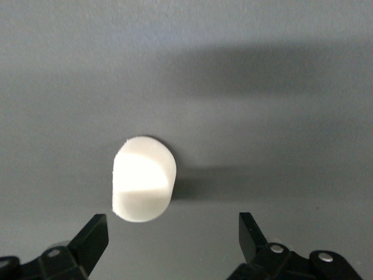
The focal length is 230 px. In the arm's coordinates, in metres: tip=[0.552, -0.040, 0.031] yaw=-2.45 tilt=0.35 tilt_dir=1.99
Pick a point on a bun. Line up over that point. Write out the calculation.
Bun: pixel (144, 178)
Where the gripper would land: (180, 195)
Gap right in the picture ≈ -0.020 m
Gap up in the picture ≈ 0.037 m
Picture right, in the arm's axes = (cos(yaw), sin(yaw)) = (cos(-2.45), sin(-2.45)) = (-0.770, -0.638)
Picture up, in the arm's axes = (-sin(yaw), cos(yaw)) = (0.638, -0.770)
Move = gap right * picture right + gap up * picture up = -0.020 * (-0.770, -0.638) + 0.037 * (0.638, -0.770) = (0.039, -0.016) m
Goal = tip + move = (0.552, -0.040) + (0.039, -0.016) = (0.591, -0.056) m
Length of the move = sqrt(0.039^2 + (-0.016)^2) = 0.042 m
Lined up before the move (within 0.02 m)? 0.042 >= 0.02, so no
